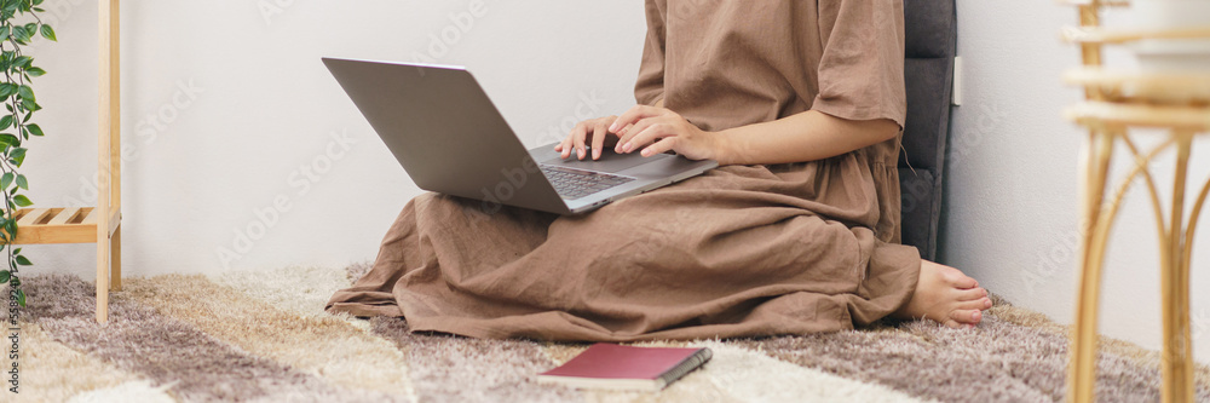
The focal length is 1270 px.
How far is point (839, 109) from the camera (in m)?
1.56
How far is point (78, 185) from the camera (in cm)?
192.6
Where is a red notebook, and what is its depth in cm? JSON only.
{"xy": [627, 367], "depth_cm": 128.9}
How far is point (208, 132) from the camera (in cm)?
199.1
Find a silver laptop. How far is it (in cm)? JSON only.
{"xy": [487, 142], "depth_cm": 140.3}
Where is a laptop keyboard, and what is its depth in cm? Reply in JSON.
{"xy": [580, 180], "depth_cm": 157.1}
